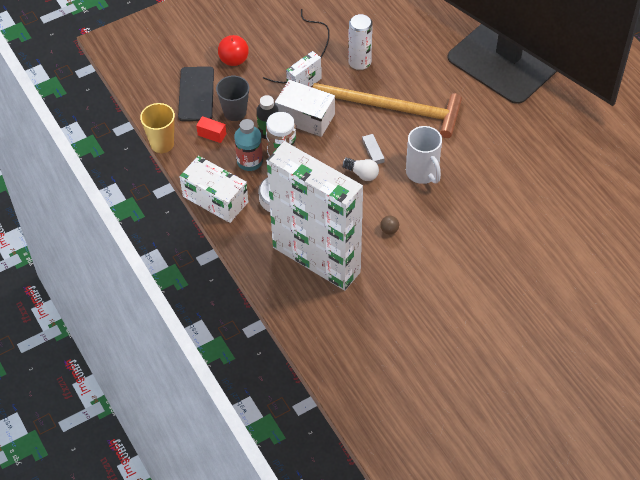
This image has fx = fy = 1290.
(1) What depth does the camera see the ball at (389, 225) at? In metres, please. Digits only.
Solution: 2.68
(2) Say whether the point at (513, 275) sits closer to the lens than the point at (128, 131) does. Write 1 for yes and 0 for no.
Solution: 1
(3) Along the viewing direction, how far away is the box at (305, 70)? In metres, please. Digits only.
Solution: 2.88
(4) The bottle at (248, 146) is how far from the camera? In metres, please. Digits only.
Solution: 2.74
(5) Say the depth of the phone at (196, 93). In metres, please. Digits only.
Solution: 2.92
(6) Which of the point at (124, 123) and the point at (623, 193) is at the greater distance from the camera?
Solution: point at (124, 123)
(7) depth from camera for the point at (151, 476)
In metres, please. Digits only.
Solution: 3.27
